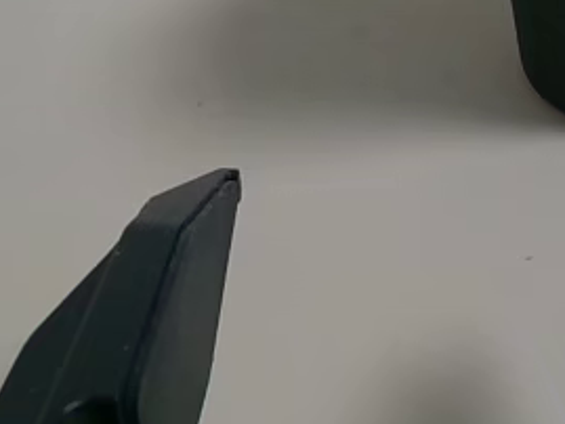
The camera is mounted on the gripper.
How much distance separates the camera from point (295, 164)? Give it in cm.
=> Looks like 25.0 centimetres.
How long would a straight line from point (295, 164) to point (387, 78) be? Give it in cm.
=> Roughly 4.1 centimetres.
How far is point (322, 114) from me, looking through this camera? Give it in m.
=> Roughly 0.258 metres.
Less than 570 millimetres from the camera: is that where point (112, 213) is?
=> Yes
